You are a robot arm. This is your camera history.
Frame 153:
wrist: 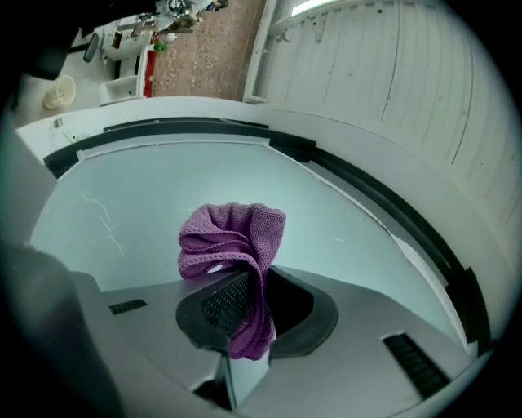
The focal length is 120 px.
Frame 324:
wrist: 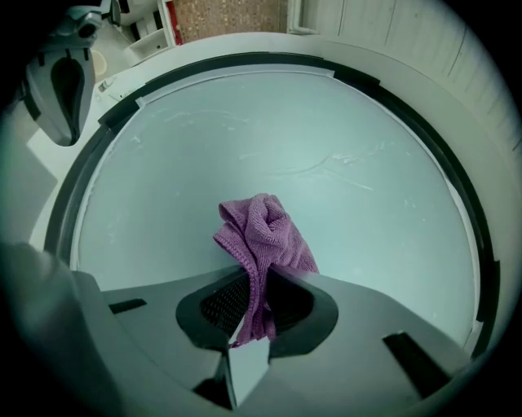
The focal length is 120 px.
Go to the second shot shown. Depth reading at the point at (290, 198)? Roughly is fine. 14 cm
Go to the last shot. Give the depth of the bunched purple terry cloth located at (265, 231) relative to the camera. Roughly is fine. 10 cm
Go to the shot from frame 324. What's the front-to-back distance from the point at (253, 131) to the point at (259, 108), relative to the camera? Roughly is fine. 5 cm
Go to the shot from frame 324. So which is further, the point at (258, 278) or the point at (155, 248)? the point at (155, 248)
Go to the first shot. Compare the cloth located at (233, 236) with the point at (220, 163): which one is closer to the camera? the cloth located at (233, 236)
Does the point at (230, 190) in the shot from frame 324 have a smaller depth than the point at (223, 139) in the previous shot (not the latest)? yes
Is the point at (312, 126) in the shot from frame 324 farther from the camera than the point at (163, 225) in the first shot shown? yes
